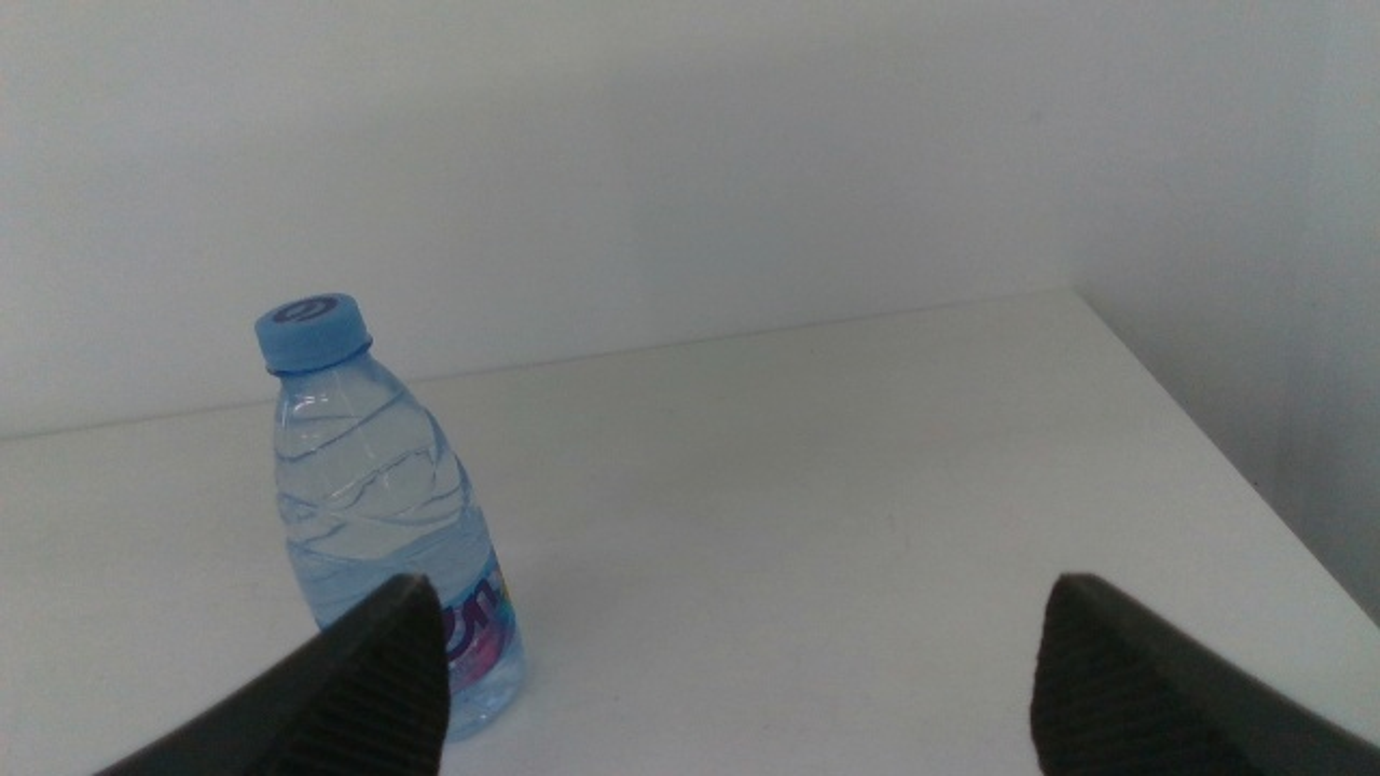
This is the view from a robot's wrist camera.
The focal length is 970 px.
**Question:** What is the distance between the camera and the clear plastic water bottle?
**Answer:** Estimated at 31.4 cm.

